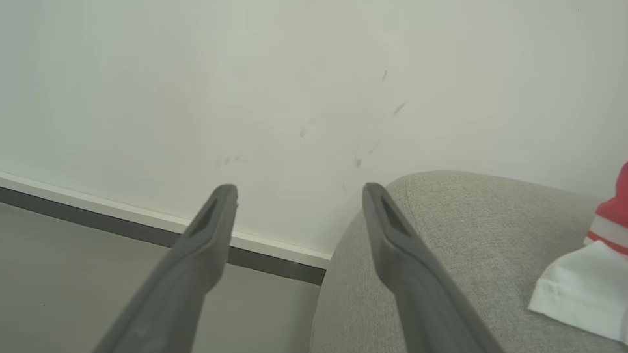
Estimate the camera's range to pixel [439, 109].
Approx. 419 millimeters
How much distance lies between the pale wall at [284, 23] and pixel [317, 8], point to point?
Approx. 44 millimeters
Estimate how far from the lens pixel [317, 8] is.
Approx. 384 millimeters
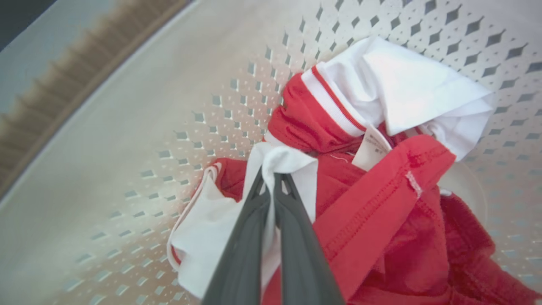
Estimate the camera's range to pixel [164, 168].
Approx. 119 millimeters
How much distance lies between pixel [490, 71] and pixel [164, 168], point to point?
Approx. 210 millimeters
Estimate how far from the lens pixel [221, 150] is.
Approx. 152 millimeters
